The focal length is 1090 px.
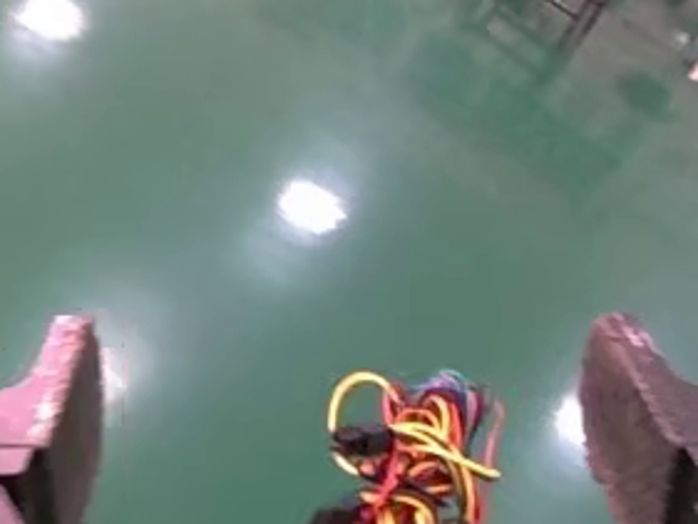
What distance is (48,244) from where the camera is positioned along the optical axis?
5.906ft

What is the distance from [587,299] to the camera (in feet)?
8.001

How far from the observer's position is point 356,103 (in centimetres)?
262.2

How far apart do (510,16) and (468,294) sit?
1467 mm

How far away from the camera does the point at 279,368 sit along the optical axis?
184.5cm

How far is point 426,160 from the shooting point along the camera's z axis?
2570 millimetres

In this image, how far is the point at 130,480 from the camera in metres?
1.527

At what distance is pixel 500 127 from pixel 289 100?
64.6 centimetres

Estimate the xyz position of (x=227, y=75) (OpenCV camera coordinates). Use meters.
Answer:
(-0.278, -0.415, 2.443)

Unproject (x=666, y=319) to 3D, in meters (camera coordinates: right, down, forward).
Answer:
(0.701, 0.131, 2.467)

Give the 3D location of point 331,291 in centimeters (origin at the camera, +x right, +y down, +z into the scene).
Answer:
(-3.7, 5.9, 205.9)

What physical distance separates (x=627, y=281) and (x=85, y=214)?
1.287m

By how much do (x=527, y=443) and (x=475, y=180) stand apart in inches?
31.90

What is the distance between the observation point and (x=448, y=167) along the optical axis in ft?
8.498

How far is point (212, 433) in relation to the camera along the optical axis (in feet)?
5.468

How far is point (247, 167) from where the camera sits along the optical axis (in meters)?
2.224
